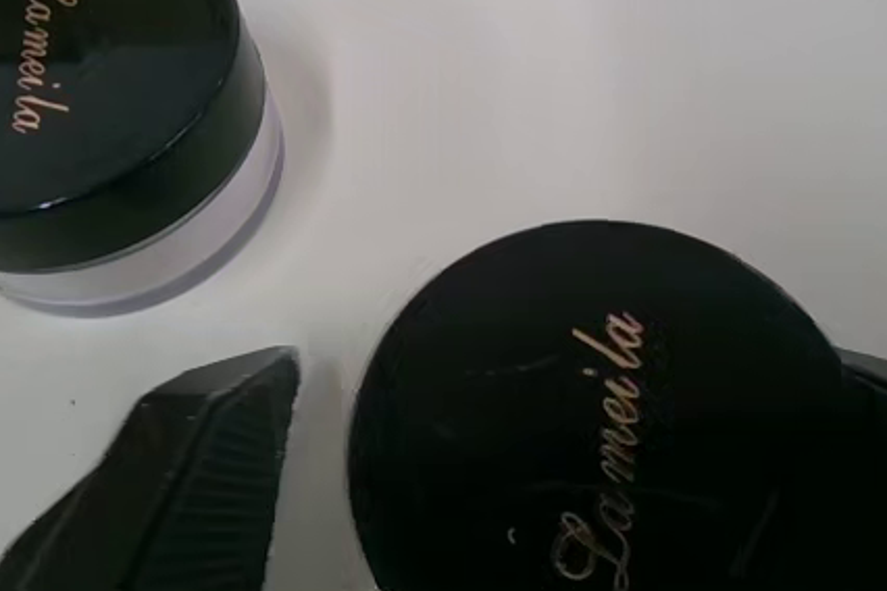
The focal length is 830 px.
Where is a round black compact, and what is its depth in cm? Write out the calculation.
Position in the image: (596, 413)
Edge pixels: (351, 485), (811, 475)
Size in pixels = √((811 − 351)² + (485 − 475)²) = 460 px
Real size ≈ 4.6 cm
Distance = focal length × real size ÷ size in pixels = 830 × 4.6 ÷ 460 = 8.3 cm
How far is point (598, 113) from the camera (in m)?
0.133
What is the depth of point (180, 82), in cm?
10.5
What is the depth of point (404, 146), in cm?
13.1
